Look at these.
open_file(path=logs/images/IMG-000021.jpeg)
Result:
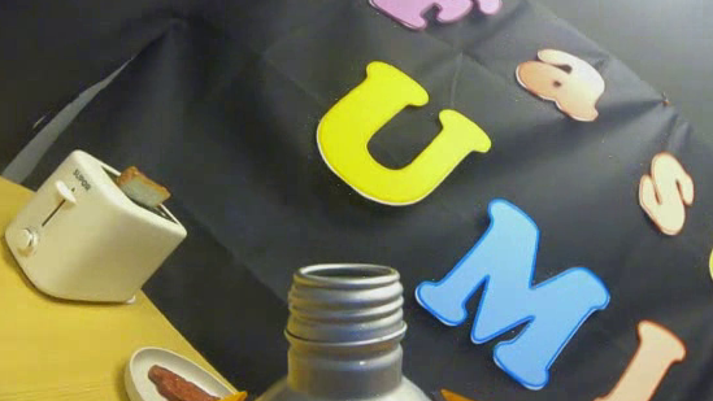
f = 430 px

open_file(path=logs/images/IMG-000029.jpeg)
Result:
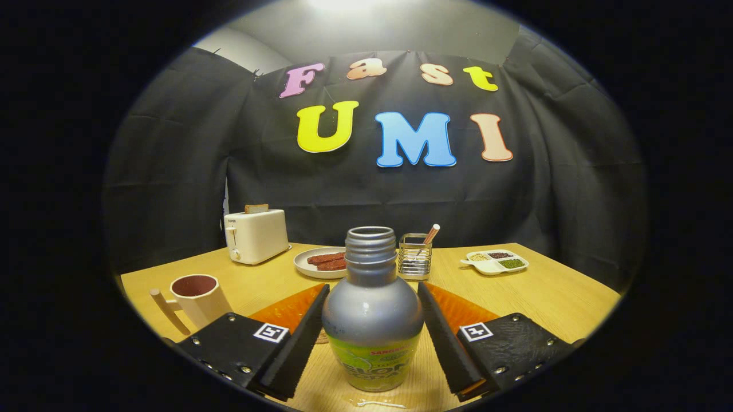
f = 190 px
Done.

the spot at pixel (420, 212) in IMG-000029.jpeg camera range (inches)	28.2
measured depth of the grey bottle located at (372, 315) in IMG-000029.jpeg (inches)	3.4
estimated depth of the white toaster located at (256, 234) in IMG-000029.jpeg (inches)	18.2
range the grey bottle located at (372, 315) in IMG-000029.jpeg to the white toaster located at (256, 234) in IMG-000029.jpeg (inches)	19.7
